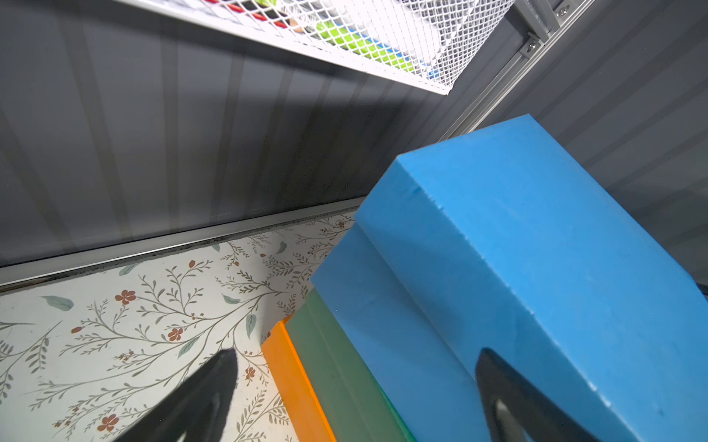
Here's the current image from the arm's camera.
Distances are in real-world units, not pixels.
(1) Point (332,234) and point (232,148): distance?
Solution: 26.3 centimeters
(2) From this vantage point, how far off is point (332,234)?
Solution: 53.5 centimeters
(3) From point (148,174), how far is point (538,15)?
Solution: 62.0 centimeters
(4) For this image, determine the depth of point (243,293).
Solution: 38.5 centimeters
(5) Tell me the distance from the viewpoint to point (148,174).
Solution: 29.6 centimeters
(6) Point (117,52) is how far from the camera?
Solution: 19.7 centimeters
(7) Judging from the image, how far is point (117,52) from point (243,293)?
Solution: 29.9 centimeters
